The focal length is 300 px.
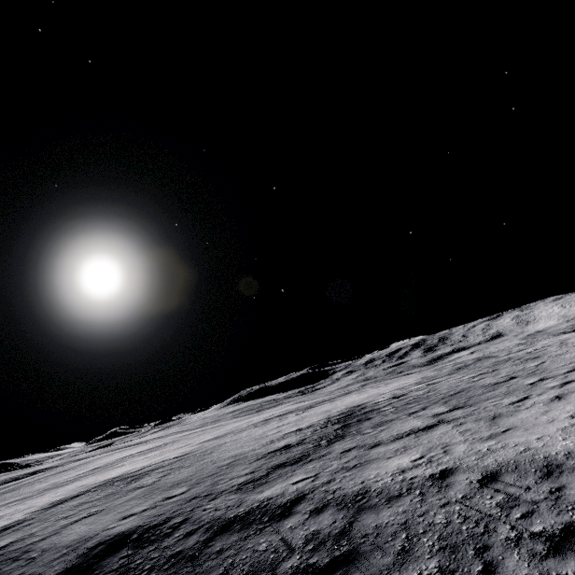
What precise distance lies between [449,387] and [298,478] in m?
11.6

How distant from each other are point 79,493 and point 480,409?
994 inches

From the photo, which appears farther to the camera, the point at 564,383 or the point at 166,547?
the point at 564,383

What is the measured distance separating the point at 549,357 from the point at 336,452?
14893 mm

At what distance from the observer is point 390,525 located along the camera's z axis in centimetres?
624

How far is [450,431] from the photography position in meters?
9.90

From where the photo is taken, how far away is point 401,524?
6.15 m

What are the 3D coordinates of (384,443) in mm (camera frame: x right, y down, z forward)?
(3540, 5798, 10880)

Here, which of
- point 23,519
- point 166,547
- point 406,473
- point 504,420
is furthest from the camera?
point 23,519

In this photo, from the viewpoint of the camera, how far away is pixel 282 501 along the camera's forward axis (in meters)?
8.68

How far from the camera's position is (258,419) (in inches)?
1460

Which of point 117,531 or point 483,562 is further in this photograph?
point 117,531

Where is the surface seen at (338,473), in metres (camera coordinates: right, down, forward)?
(1.62, 5.99, 9.44)

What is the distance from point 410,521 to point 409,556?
35.2 inches

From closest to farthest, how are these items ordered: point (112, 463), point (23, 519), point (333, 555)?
point (333, 555), point (23, 519), point (112, 463)

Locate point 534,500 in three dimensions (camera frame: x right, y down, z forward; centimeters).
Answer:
(457, 398, 549)

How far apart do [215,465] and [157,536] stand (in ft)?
23.2

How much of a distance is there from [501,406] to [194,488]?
12.8 meters

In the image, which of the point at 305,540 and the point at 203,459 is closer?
the point at 305,540

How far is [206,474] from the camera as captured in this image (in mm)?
14699

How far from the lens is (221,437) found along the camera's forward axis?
28.1 meters

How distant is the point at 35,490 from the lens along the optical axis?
3297cm

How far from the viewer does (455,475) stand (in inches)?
276
